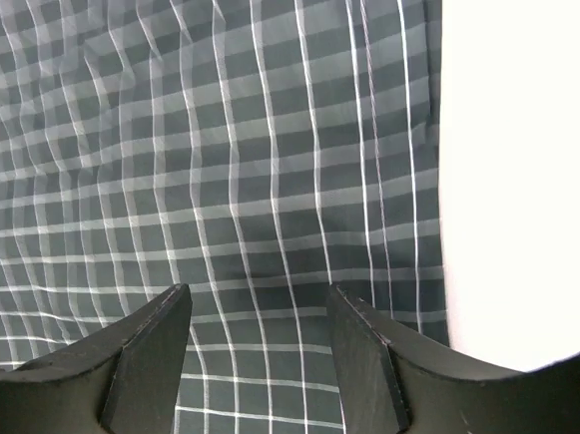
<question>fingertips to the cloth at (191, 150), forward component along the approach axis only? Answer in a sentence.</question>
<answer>The axial distance from the jaws to the cloth at (191, 150) is 6.3 centimetres.</answer>
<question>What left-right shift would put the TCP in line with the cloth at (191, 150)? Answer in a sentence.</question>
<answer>The lateral move that lines the hand up with the cloth at (191, 150) is 3.0 centimetres left.</answer>
